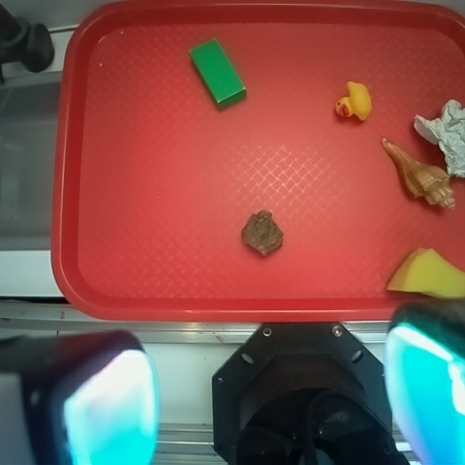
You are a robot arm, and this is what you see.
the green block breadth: 3.1 cm
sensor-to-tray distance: 28.9 cm
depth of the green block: 29.4 cm
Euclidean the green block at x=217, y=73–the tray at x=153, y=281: 20.2 cm
